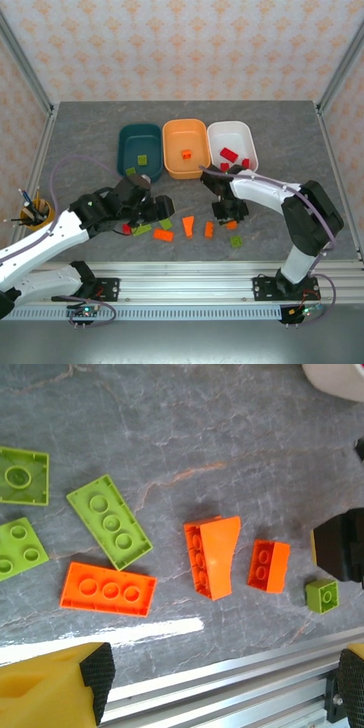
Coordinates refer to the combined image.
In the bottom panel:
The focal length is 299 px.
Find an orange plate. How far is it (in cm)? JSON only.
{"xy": [106, 588], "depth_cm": 22.0}
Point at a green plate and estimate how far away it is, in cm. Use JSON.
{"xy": [108, 521], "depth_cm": 21.7}
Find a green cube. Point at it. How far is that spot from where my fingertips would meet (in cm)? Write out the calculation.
Where the fingertips would meet: at (226, 657), depth: about 9.4 cm
Green cube: at (322, 595), depth: about 33.7 cm
Forward = object depth - fingertip depth = 33.7 - 9.4 = 24.3 cm
Right of the fingertips: about 11.2 cm
Down from the fingertips: about 2.1 cm
Straight-line distance = sqrt(forward^2 + right^2 + down^2) = sqrt(24.3^2 + 11.2^2 + 2.1^2) = 26.8 cm
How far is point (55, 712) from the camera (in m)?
0.063
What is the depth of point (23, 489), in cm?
17.9
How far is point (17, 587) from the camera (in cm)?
19.8
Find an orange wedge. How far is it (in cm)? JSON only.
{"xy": [214, 556], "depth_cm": 24.2}
